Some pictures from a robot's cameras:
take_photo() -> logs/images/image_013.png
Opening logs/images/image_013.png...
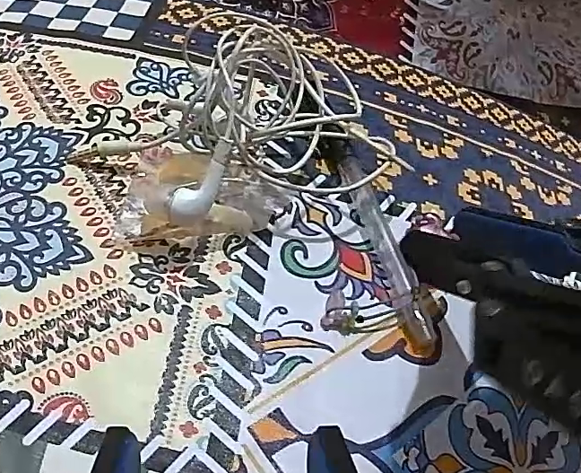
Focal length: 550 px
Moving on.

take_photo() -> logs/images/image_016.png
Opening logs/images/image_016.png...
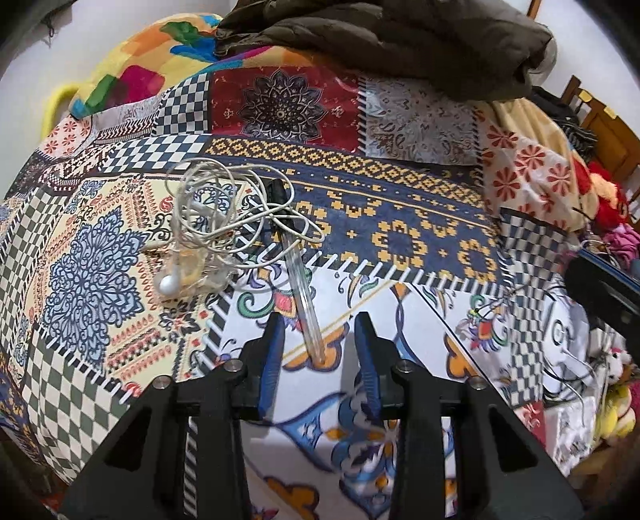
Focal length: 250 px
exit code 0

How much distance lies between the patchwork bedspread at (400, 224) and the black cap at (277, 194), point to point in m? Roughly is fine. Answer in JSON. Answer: {"result_m": 0.09}
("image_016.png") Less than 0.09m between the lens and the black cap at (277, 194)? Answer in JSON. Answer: {"result": false}
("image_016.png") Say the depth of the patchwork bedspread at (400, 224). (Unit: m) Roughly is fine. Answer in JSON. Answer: {"result_m": 0.18}
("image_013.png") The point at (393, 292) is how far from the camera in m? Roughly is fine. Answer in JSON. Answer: {"result_m": 0.20}
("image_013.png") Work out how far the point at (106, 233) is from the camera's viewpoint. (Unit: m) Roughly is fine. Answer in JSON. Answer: {"result_m": 0.18}
